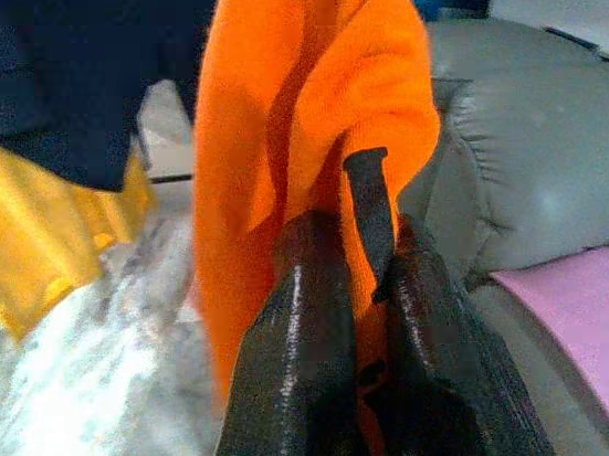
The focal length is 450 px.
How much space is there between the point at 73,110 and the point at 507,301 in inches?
20.70

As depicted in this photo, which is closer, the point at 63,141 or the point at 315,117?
the point at 315,117

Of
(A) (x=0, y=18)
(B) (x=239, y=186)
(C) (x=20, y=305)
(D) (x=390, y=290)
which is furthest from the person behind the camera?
(C) (x=20, y=305)

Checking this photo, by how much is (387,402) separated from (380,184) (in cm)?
3.4

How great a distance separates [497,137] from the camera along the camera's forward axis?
1.627ft

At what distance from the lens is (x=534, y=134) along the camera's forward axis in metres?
0.480

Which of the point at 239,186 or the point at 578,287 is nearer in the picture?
the point at 239,186

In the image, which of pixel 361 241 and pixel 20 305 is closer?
pixel 361 241

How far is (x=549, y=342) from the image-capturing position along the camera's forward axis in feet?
1.455

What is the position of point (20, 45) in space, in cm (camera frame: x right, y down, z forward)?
(-27.7, -17.8, 43.8)

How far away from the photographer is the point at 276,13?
9.1 centimetres

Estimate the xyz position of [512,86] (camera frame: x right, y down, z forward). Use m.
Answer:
(0.252, -0.171, 0.527)

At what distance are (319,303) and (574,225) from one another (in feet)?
1.624

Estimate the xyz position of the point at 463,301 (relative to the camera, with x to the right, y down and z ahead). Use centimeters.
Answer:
(2.4, 1.1, 6.6)

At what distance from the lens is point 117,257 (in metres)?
1.036

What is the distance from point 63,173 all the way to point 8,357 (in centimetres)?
53.7

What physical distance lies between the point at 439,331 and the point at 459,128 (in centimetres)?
52.8

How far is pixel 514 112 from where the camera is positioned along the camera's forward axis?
50.0 cm

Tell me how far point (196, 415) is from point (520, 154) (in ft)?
2.214

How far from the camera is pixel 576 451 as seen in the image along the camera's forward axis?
41.1 cm

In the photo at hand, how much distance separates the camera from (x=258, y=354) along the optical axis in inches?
2.43

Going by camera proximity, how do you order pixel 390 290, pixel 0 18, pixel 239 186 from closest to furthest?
pixel 390 290
pixel 239 186
pixel 0 18

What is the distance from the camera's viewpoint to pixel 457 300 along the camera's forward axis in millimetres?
65
